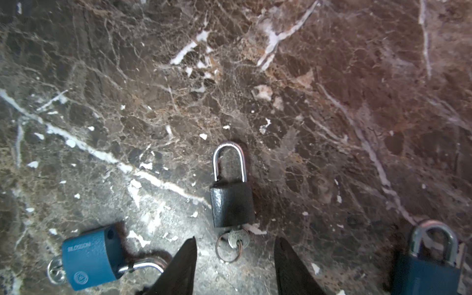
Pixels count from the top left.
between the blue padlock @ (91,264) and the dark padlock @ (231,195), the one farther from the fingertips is the blue padlock.
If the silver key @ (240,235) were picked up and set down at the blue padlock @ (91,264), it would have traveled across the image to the left.
